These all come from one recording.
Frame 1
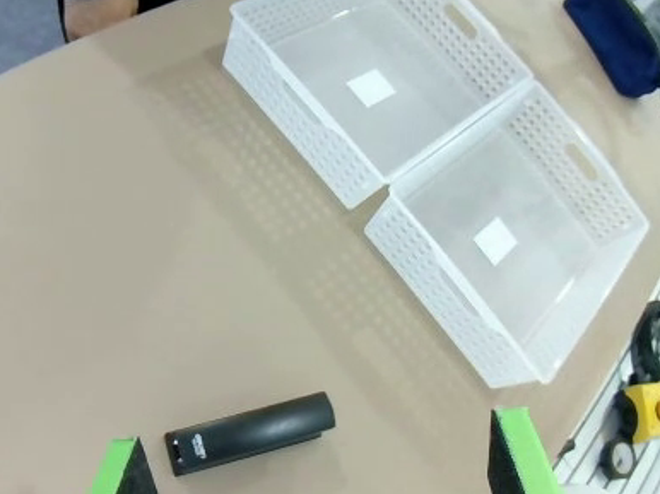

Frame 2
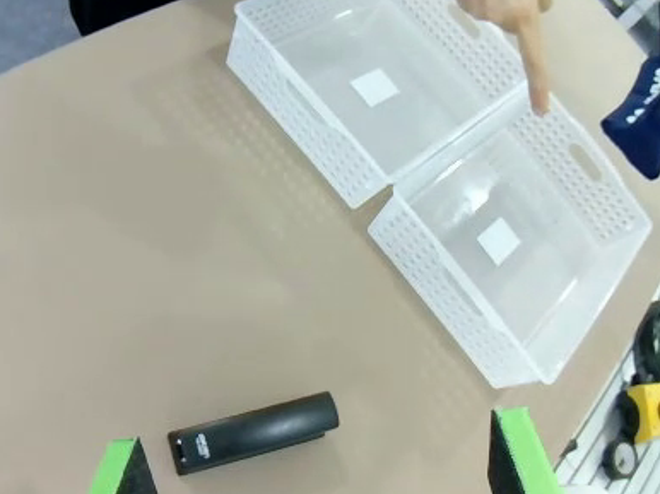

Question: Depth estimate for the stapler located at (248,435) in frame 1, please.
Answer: 0.416 m.

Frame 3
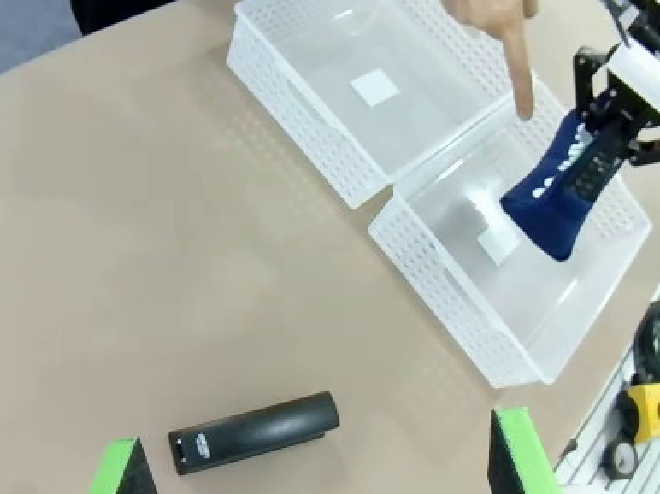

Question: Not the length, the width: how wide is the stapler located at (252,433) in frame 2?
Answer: 0.031 m.

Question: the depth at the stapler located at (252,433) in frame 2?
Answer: 0.416 m.

